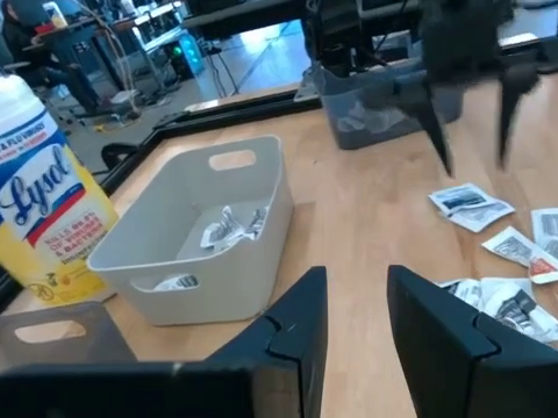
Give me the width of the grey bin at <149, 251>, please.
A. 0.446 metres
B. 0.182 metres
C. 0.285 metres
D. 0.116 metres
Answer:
B
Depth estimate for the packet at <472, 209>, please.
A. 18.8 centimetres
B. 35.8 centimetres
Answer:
B
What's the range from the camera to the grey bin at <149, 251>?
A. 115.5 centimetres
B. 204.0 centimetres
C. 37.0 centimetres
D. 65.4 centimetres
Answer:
C
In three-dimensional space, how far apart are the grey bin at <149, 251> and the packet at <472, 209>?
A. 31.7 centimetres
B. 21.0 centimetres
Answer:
A
